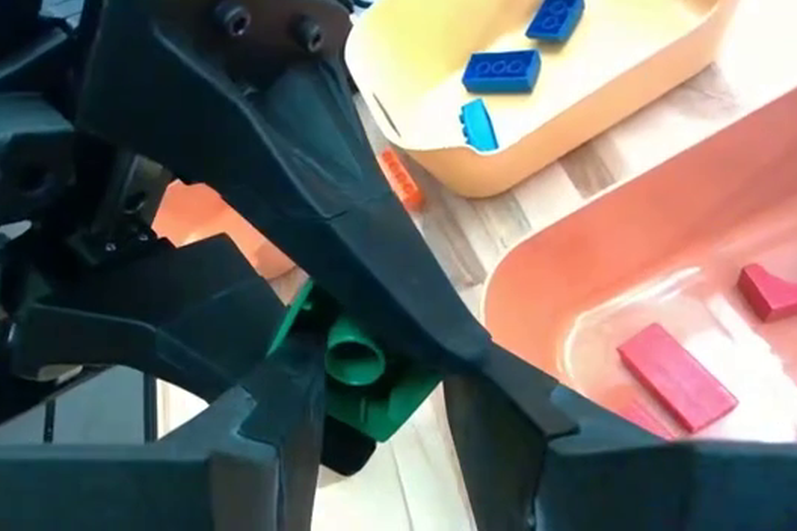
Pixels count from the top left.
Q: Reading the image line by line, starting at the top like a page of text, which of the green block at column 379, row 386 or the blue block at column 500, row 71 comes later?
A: the green block
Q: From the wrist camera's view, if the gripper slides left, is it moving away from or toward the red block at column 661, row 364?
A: away from
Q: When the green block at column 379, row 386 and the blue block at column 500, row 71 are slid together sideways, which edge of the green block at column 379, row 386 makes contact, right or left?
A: right
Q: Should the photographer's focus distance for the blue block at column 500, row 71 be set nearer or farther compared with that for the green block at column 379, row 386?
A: farther
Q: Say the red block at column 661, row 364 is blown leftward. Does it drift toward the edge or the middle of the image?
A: the middle
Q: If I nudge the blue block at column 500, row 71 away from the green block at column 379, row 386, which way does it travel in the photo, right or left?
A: right
